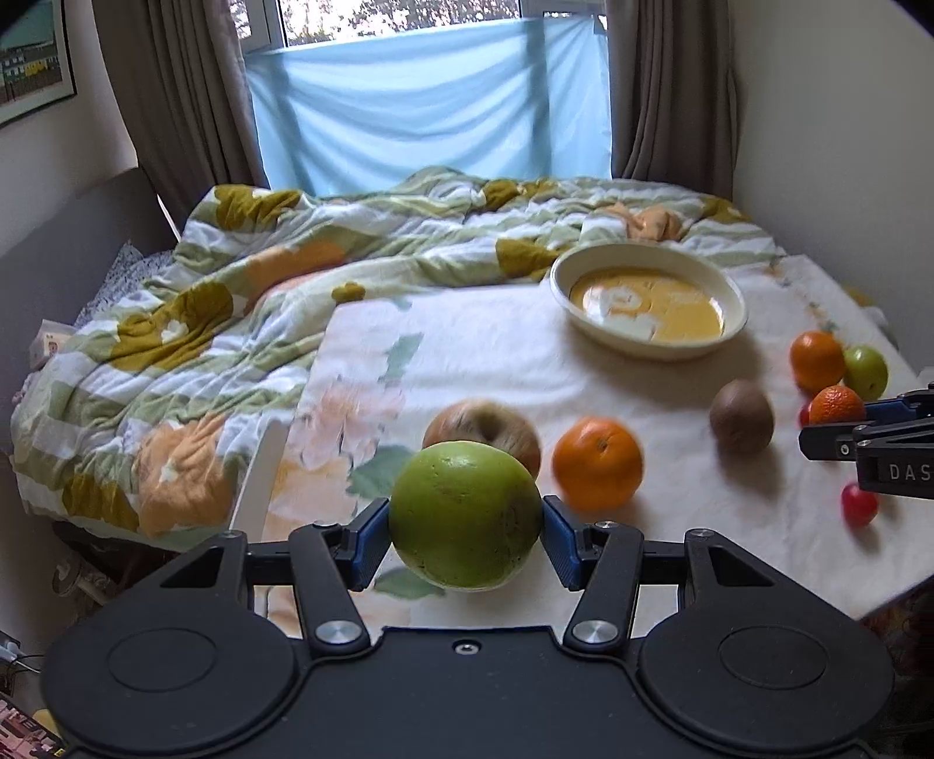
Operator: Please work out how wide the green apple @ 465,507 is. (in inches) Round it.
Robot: Edge to edge, the green apple @ 465,507 spans 2 in.
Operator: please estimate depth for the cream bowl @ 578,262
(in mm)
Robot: The cream bowl @ 578,262 sits 435 mm from the camera.
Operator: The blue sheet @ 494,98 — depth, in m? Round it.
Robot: Along the camera's viewing axis, the blue sheet @ 494,98 is 1.25 m out.
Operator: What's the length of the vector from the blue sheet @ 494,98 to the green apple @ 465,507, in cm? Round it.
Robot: The blue sheet @ 494,98 and the green apple @ 465,507 sit about 159 cm from each other.
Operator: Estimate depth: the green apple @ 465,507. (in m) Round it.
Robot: The camera is separated from the green apple @ 465,507 by 0.12 m.
